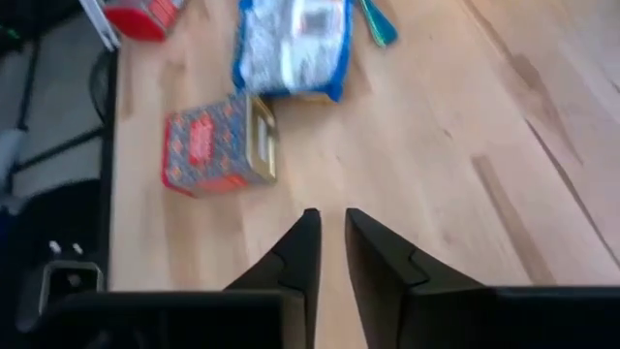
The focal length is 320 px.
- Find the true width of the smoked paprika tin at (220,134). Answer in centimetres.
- Roughly 9.3 centimetres.
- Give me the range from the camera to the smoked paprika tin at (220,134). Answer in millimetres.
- I'd say 242 millimetres.
